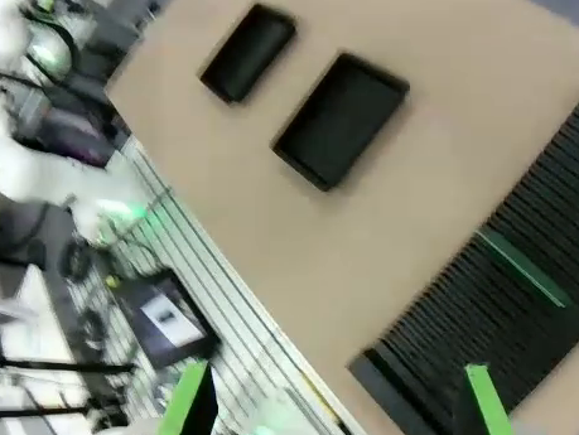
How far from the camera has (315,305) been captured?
62.0 cm

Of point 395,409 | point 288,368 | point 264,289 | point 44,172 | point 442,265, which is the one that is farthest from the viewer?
point 44,172

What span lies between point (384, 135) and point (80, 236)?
0.955 m

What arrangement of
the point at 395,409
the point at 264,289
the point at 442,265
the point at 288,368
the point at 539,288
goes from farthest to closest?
the point at 288,368 → the point at 264,289 → the point at 442,265 → the point at 395,409 → the point at 539,288

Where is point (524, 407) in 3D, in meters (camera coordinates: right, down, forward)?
(0.267, 0.217, 0.434)

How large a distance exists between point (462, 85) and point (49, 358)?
4.164 feet

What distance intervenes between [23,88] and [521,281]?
7.555 ft

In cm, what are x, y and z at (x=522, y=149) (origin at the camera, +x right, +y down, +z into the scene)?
(28.8, -8.9, 50.6)

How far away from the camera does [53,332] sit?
3.857 ft

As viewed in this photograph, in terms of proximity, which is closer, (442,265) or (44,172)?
(442,265)

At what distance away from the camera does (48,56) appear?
5.724 feet

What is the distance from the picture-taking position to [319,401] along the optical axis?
28.61 inches

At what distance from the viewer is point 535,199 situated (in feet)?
1.530

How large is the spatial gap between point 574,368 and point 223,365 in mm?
645

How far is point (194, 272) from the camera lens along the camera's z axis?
0.954 meters

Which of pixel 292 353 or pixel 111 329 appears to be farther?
pixel 111 329

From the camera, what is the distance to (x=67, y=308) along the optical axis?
1.214 metres

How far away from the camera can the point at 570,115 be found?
45.9 centimetres

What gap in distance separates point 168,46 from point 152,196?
36.5 centimetres

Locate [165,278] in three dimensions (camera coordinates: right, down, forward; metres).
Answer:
(-0.275, 0.131, 0.970)

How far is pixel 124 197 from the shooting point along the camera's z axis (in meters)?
1.108

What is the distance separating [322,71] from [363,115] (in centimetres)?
12.5

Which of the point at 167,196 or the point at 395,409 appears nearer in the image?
the point at 395,409
